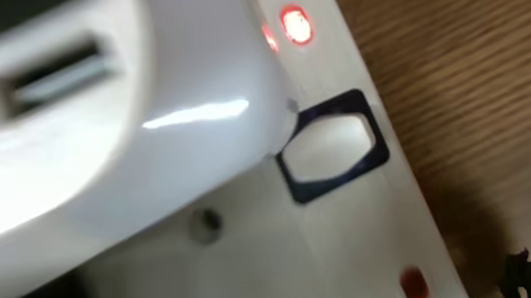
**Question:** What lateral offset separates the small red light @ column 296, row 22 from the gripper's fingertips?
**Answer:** Left by 0.5 cm

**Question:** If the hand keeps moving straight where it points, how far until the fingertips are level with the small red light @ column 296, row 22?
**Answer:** 1.3 cm

